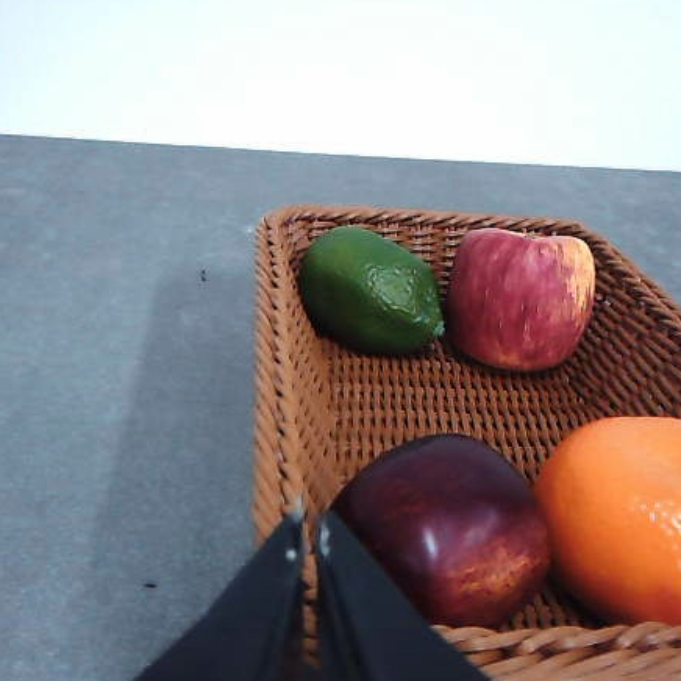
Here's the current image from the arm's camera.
1. For the apple at column 520, row 294, is its width over 4.7 inches?
A) No B) Yes
A
2. Please tell me the depth of the apple at column 520, row 294 as seen from the camera.
A) 13 inches B) 8 inches
A
3. The orange or the basket: which one is nearer the camera?
A) the orange B) the basket
A
